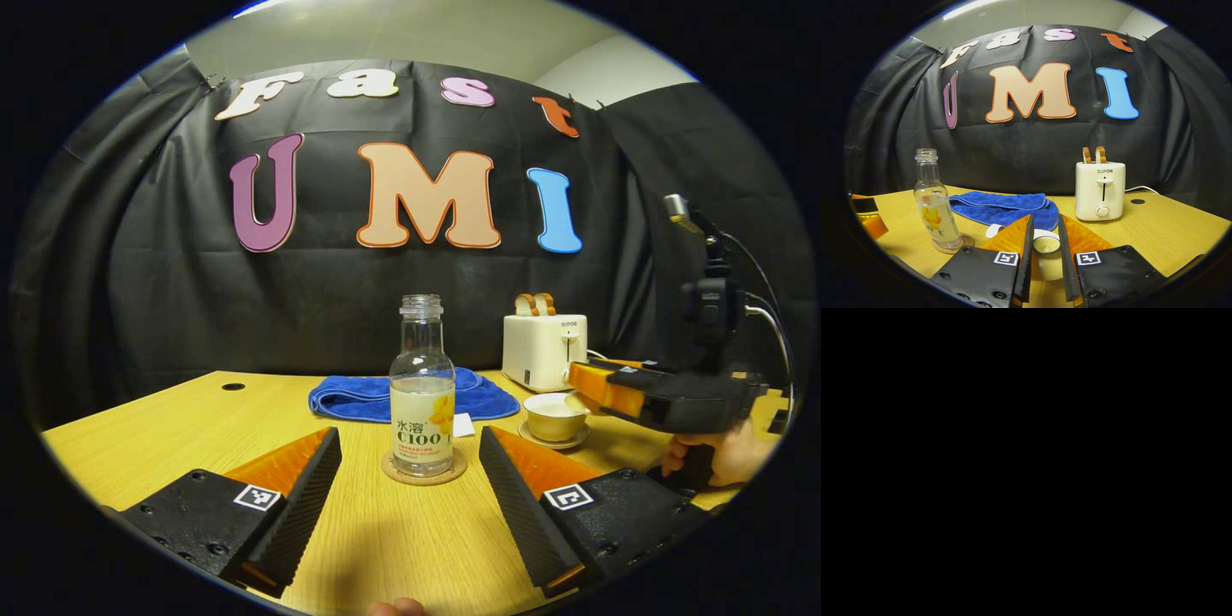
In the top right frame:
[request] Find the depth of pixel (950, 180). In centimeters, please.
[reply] 68.9
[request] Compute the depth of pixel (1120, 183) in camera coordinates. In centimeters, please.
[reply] 26.7
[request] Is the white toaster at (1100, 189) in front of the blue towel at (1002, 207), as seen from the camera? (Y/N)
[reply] Y
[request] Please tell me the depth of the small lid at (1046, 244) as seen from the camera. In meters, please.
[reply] 0.097
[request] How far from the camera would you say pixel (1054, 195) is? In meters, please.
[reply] 0.576
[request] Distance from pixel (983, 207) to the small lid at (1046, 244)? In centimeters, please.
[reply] 34.3
